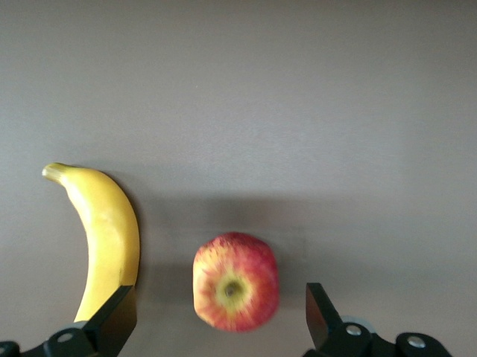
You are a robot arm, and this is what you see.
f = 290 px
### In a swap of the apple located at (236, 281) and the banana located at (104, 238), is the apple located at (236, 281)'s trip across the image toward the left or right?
Left

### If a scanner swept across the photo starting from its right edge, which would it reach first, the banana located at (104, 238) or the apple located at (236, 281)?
The apple

